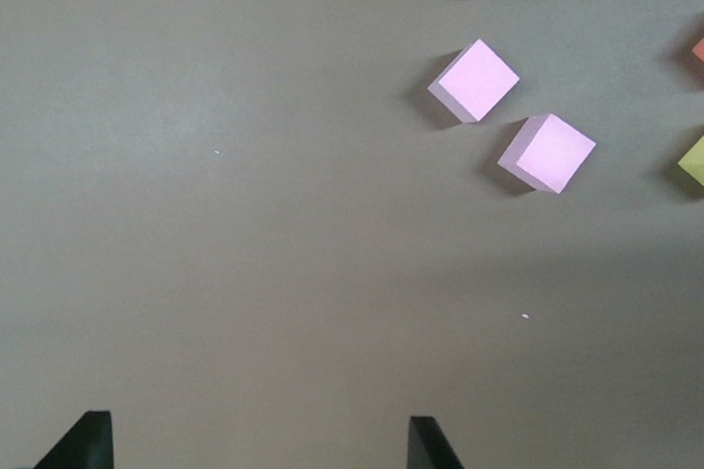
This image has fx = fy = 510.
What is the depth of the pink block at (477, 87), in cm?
53.5
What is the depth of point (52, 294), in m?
0.671
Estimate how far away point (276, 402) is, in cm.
68.2
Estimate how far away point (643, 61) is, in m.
0.568
